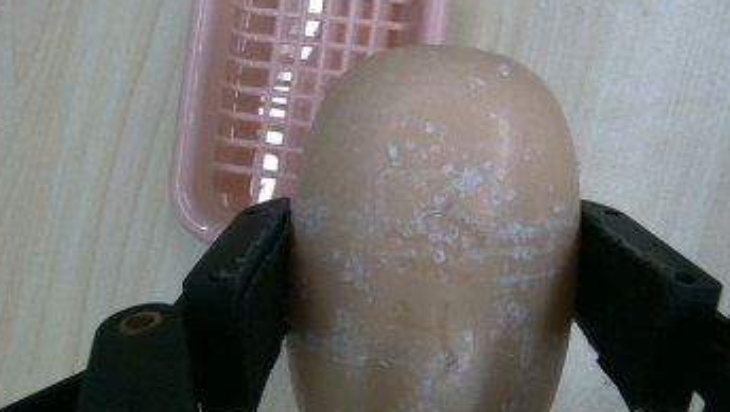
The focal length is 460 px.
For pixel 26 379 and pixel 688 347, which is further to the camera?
pixel 26 379

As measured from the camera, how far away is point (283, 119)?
172mm

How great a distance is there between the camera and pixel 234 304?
68mm

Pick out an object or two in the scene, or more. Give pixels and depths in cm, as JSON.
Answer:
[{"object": "pink soap tray", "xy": [228, 86], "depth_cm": 16.7}, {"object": "soap bar", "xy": [436, 253], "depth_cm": 7.3}]

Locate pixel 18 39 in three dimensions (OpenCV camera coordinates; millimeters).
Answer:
(-147, -71, 201)

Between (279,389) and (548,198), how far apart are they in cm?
15.0

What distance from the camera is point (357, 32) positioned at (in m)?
0.171

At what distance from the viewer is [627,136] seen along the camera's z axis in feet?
0.555

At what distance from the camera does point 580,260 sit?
0.087 m

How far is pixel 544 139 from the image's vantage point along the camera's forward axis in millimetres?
78

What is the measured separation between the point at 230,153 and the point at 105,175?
0.216 ft

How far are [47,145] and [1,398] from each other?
0.111 m

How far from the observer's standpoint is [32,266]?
202 mm

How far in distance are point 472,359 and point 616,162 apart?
13.1 cm

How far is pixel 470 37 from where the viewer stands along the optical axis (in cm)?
17.6

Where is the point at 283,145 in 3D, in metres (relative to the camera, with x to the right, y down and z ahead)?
(-0.030, -0.022, 0.172)

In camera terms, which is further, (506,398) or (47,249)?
(47,249)

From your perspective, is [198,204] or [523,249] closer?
[523,249]
